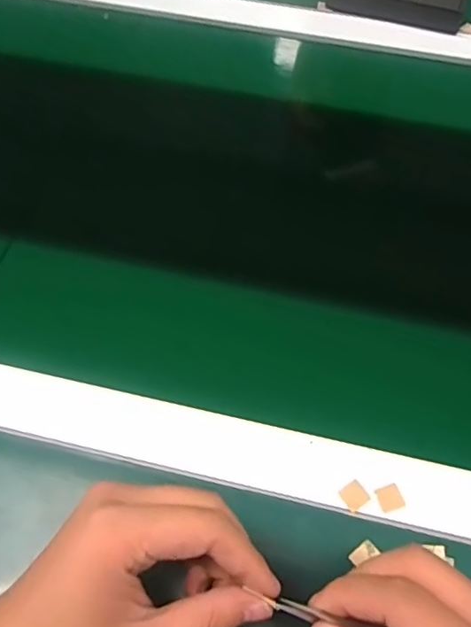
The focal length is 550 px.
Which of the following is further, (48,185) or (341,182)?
(48,185)

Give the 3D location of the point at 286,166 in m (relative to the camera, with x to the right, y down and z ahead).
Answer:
(0.097, -0.279, 1.062)

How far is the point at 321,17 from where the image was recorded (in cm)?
57.3

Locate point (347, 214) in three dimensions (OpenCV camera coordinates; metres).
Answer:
(0.216, -0.190, 1.069)

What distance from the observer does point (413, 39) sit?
562 mm

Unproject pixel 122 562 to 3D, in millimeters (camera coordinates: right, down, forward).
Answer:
(-44, 97, 215)

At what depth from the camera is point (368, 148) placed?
1011 mm

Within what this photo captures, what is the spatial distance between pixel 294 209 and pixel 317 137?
138 mm

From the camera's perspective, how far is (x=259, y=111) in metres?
1.029

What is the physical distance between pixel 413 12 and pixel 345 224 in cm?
52.8

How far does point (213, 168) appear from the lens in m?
1.108

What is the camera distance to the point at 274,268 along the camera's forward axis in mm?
1117

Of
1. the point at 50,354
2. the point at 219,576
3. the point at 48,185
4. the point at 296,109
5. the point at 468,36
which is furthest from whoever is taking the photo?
the point at 48,185

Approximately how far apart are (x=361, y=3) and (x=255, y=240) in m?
0.564

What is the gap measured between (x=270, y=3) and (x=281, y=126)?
1.503 feet

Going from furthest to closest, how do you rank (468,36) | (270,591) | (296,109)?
(296,109) > (468,36) > (270,591)

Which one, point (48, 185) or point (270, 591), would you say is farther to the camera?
point (48, 185)

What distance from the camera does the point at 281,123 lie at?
1.034 meters

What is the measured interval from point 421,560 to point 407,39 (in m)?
0.516

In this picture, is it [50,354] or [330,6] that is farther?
[330,6]

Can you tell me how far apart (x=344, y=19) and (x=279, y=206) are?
0.523 metres

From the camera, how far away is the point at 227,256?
1118 mm

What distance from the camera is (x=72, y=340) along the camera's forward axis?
1.452ft
